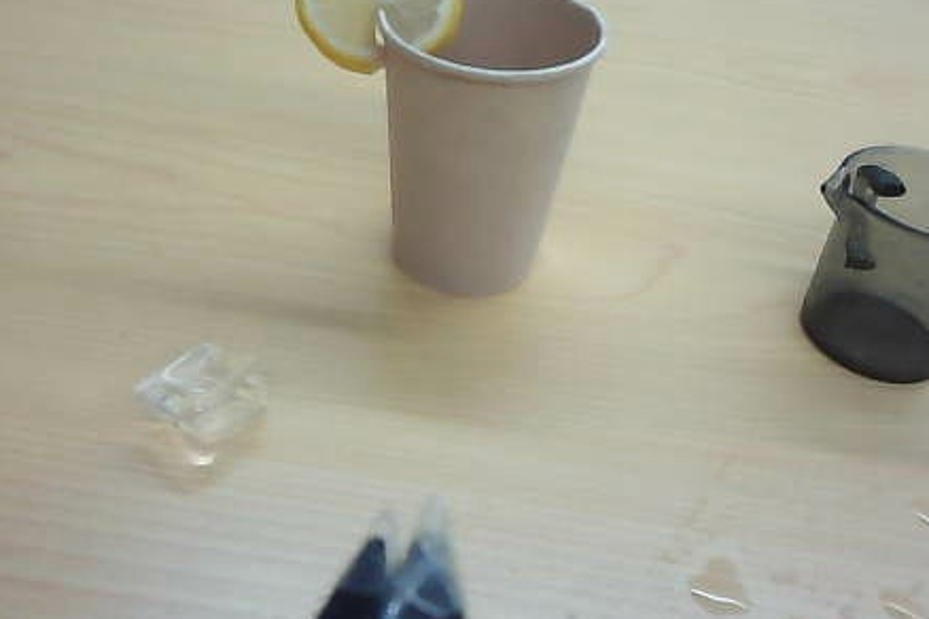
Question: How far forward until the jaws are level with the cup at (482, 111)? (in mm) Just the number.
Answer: 196

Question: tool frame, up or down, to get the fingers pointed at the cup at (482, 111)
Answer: down

